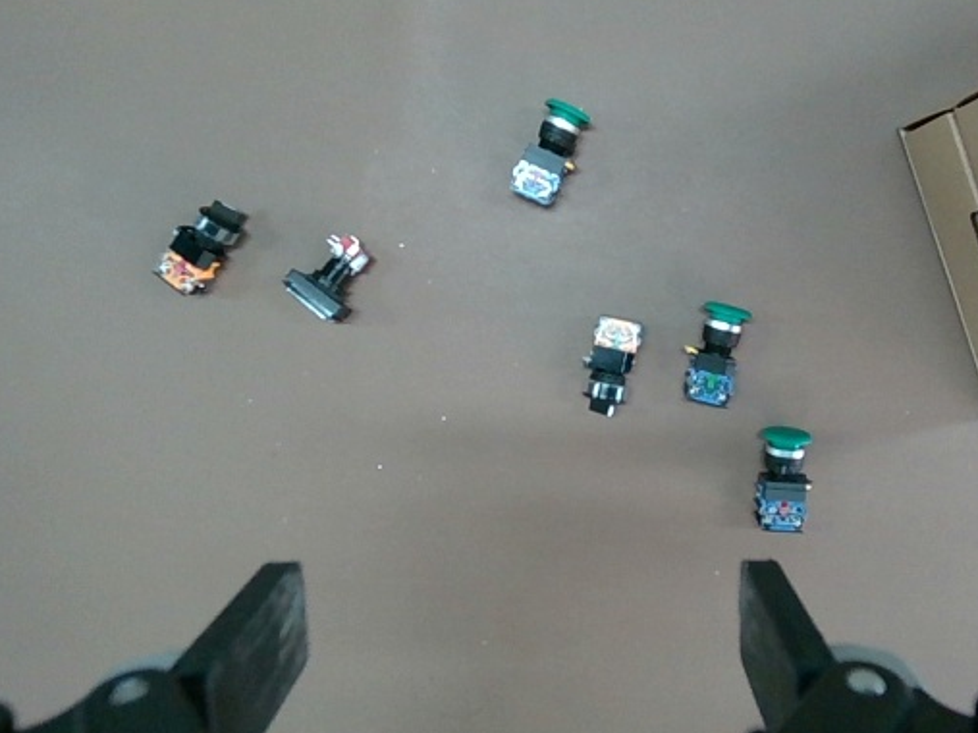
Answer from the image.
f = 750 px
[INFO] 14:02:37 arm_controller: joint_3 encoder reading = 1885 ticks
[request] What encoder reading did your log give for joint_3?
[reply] 1885 ticks
[request] How far do the arm's fingertips sit from the green-capped buttons at 722,353? Roughly is fine. Spell it out.
[reply] Forty-four centimetres
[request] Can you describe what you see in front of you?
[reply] Several small push-button or switch components lie scattered on a plain grey-brown surface, with two dark gripper fingers at the bottom and part of a cardboard box at the right edge.
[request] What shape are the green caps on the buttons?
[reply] Round, like a mushroom head
